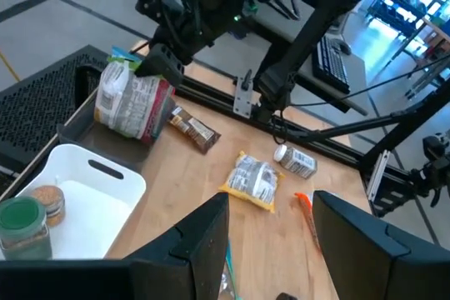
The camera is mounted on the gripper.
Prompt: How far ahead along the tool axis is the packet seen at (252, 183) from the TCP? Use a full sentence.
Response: Along the gripper's pointing direction, the packet seen at (252, 183) lies ahead of the fingertips by 397 millimeters.

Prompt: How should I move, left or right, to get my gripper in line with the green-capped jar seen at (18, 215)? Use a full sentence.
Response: To reach the green-capped jar seen at (18, 215), the hand has to go left.

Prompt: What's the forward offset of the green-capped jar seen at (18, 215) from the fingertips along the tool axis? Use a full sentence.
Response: The remaining forward travel before the fingers are even with the green-capped jar seen at (18, 215) is 140 millimeters.

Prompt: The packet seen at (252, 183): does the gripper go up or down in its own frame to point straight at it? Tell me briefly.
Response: It's down.

